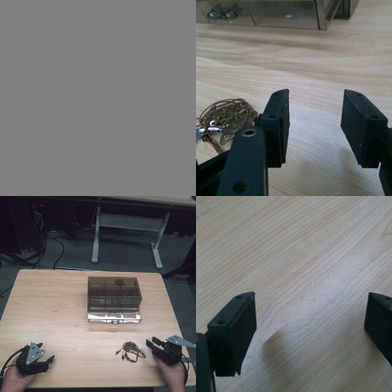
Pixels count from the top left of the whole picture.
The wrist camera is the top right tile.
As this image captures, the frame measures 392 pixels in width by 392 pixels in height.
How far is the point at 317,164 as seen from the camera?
0.384 ft

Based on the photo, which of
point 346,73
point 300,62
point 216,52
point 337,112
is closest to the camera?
point 337,112

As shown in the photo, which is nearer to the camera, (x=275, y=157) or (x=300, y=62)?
(x=275, y=157)

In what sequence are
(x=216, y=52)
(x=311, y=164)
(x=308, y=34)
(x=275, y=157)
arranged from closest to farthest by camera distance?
(x=275, y=157), (x=311, y=164), (x=308, y=34), (x=216, y=52)

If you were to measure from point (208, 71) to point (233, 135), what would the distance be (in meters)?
0.105

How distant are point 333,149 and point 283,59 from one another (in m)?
0.116

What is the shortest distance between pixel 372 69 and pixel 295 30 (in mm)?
117

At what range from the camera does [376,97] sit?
13.9 centimetres

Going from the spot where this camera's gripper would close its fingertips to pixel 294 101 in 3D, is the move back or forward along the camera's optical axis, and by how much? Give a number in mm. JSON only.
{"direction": "forward", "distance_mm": 43}

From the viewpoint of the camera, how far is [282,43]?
217 millimetres

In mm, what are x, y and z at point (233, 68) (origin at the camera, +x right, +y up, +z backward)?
(-69, 34, -207)

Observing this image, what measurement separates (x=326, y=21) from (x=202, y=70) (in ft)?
0.511

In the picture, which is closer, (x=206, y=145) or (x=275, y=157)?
(x=275, y=157)

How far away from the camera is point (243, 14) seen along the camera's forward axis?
0.604ft

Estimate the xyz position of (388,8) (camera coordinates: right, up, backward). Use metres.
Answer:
(0.118, 0.112, -0.216)

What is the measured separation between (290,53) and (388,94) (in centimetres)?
11.2

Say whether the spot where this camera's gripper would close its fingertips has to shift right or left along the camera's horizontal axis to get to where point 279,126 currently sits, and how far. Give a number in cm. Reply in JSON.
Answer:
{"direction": "left", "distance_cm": 2.0}

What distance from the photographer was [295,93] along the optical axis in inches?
6.33

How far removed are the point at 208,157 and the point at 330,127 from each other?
0.096 m

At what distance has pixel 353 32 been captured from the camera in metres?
0.200

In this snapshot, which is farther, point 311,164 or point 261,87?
point 261,87

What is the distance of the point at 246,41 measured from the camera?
0.239 m

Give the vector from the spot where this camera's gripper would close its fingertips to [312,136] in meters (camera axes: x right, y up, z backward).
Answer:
(0.000, -0.022, -0.018)

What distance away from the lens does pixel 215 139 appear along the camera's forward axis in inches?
5.91

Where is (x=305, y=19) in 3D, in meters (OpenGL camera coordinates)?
(0.011, 0.070, -0.157)

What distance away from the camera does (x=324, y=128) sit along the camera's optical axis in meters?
0.132

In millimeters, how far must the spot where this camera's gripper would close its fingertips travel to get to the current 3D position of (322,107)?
34
